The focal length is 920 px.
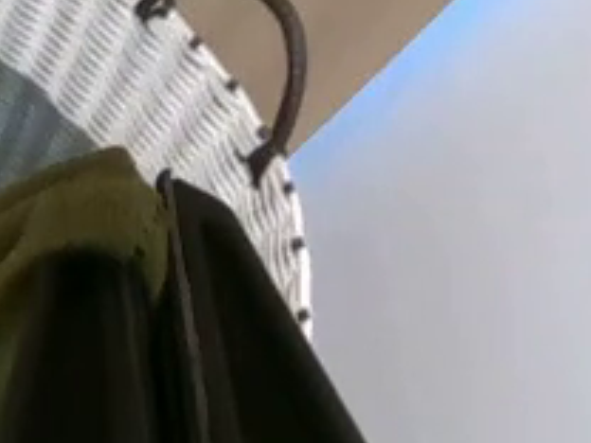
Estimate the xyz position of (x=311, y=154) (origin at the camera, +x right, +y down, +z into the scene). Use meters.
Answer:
(0.012, -0.072, 1.058)

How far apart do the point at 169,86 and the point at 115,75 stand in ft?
0.171

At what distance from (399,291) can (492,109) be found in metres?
0.185

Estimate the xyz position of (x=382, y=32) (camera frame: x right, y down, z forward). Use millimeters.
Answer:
(81, -189, 984)

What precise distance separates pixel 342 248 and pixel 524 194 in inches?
8.45

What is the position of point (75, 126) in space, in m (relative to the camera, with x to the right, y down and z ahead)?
(-0.163, -0.071, 0.679)

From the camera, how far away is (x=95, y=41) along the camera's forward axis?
0.639 m

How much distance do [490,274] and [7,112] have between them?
1.403 feet

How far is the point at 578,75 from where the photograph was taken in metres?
0.818

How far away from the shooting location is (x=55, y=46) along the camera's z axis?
663 mm

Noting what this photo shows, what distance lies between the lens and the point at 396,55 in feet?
3.291

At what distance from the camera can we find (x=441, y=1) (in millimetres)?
947

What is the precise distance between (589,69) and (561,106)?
3.5 centimetres

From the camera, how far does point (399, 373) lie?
893 millimetres

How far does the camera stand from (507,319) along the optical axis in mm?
818

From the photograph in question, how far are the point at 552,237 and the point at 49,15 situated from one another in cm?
43.4

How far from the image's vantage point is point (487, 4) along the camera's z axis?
898mm

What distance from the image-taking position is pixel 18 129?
2.369 feet
